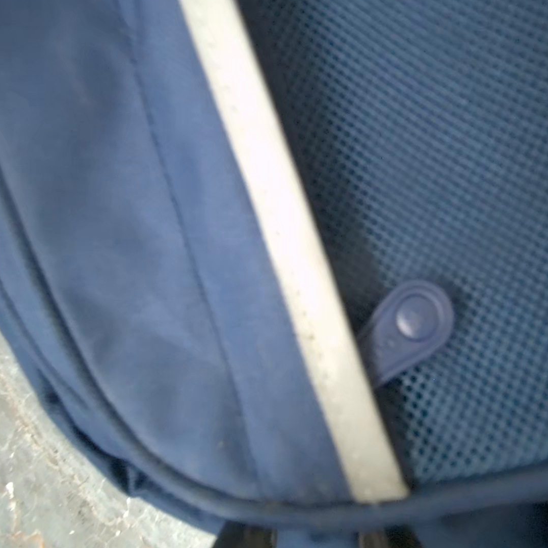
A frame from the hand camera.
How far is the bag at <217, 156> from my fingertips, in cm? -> About 8.1cm from the bag at <217, 156>.
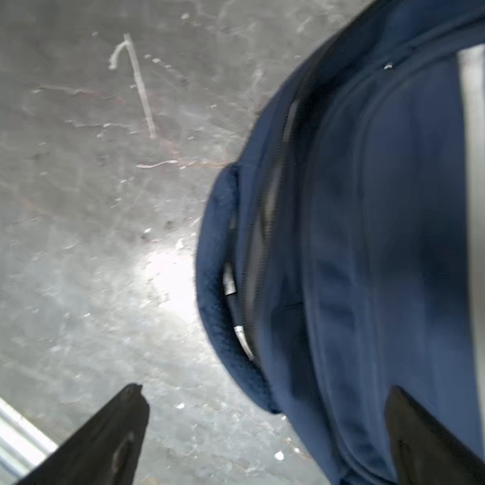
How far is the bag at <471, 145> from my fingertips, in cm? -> About 13.6cm from the bag at <471, 145>.
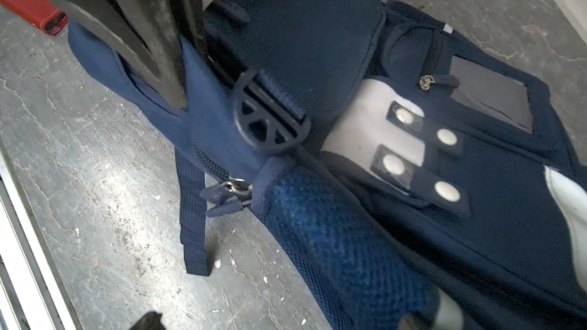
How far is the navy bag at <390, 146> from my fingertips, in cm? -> About 14.3cm from the navy bag at <390, 146>.
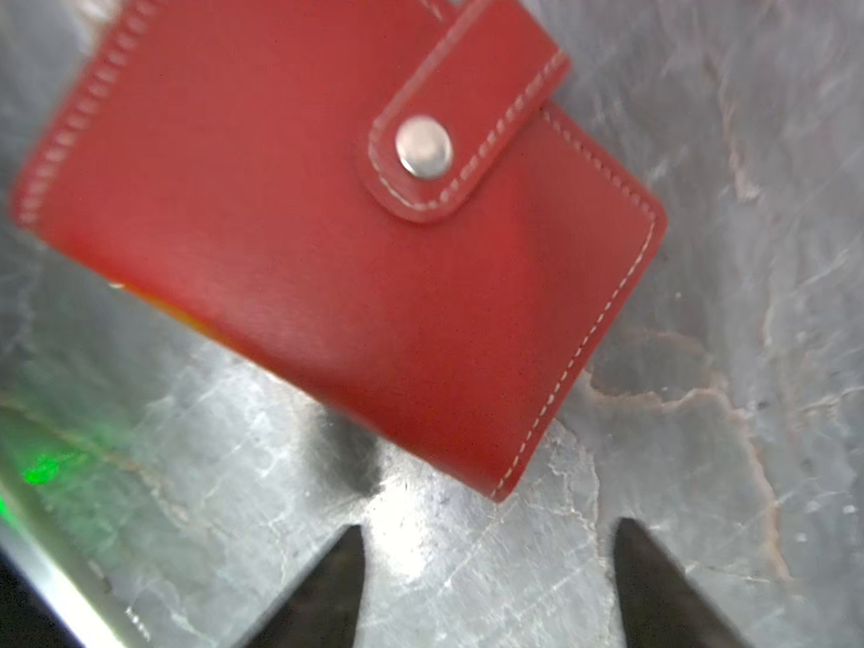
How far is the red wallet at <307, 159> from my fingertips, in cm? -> About 9.0cm from the red wallet at <307, 159>.
